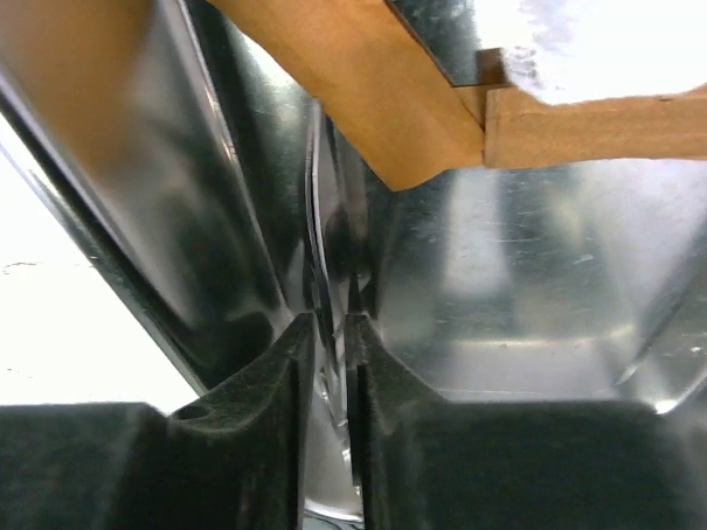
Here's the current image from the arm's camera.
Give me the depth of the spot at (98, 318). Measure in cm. approx. 17 centimetres
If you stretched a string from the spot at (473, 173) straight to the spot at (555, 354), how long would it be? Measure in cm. approx. 9 centimetres
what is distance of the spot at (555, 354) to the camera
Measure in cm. approx. 16 centimetres
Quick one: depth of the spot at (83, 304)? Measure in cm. approx. 16 centimetres
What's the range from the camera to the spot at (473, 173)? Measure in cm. approx. 10 centimetres
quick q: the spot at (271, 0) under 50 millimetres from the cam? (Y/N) N
